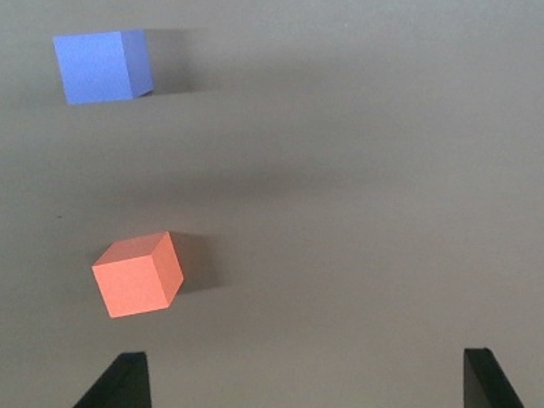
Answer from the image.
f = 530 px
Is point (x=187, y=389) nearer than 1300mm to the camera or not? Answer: yes
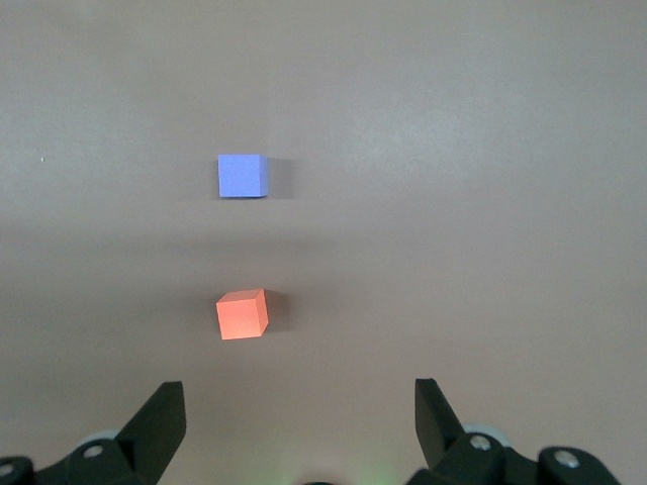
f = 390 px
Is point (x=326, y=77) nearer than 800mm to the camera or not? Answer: yes
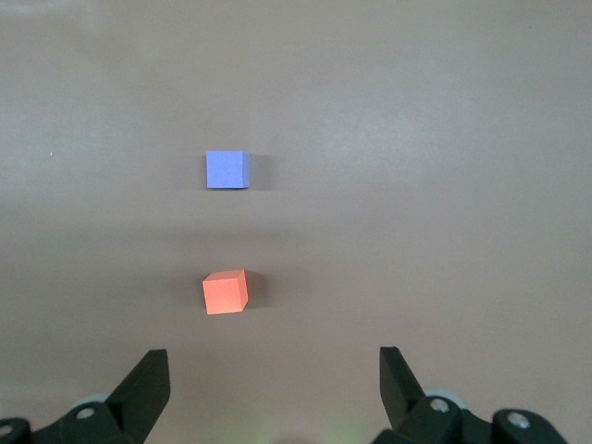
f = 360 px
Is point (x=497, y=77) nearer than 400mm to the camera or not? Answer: no
